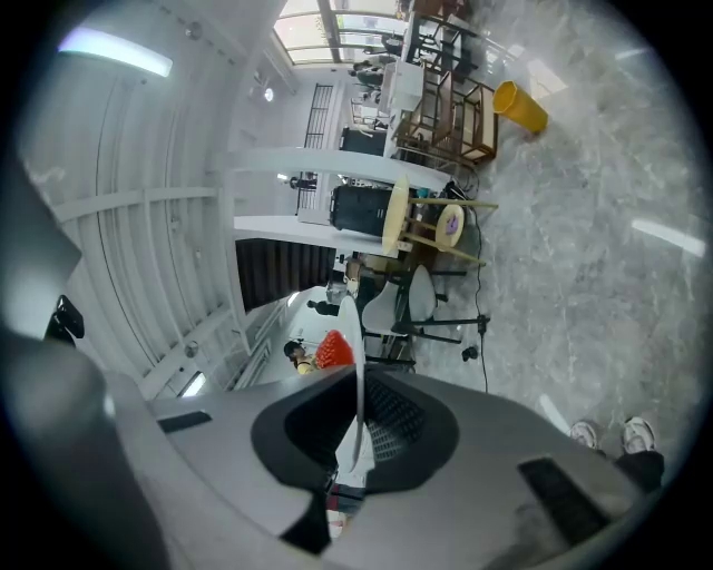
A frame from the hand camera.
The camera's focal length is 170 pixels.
The actual distance between point x=443, y=143 and point x=236, y=340 is close to 3.77 m.
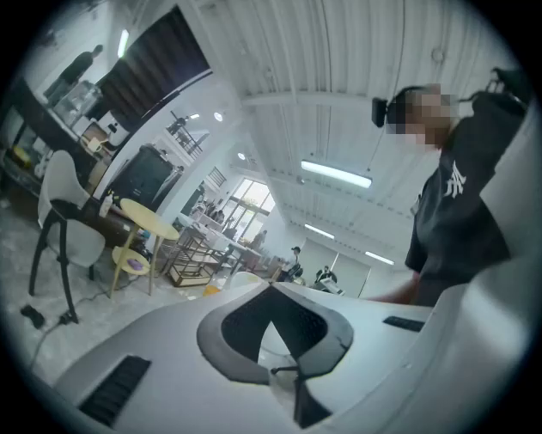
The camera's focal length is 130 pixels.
The actual distance between point x=368, y=180 and point x=302, y=113 is close to 1.34 m.
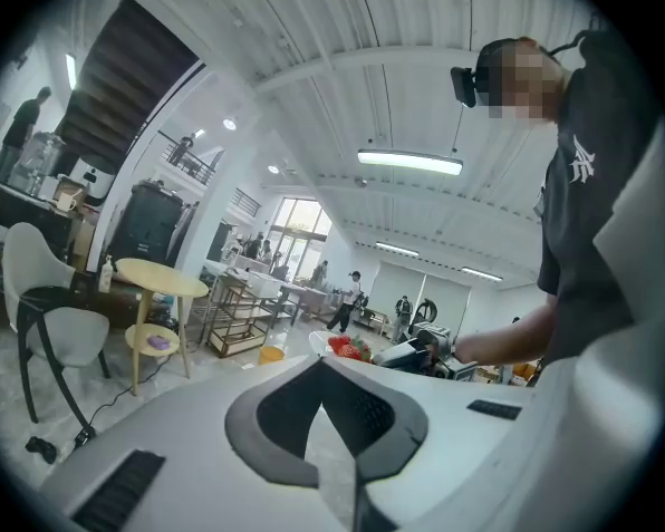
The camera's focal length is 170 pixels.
The actual distance between point x=317, y=171 and point x=328, y=257 is close to 2.36 m.
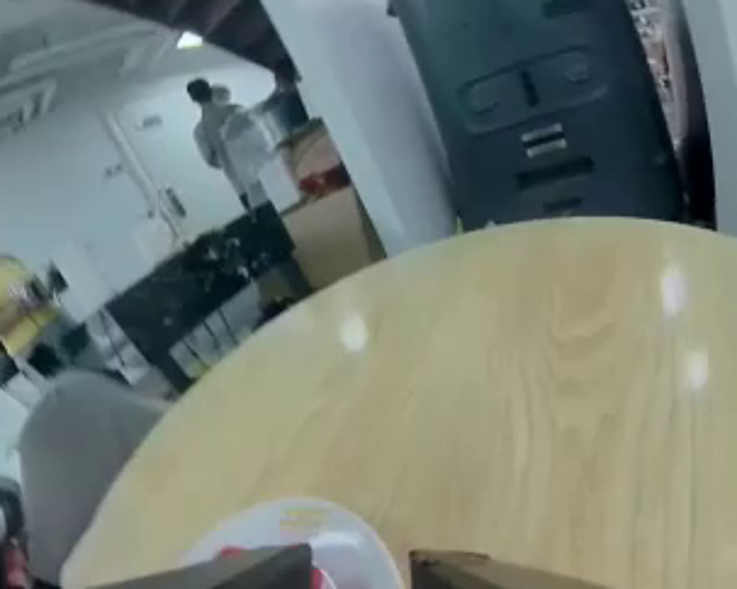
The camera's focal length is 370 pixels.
The actual distance between point x=115, y=485 and point x=621, y=388 is close to 0.41 m.
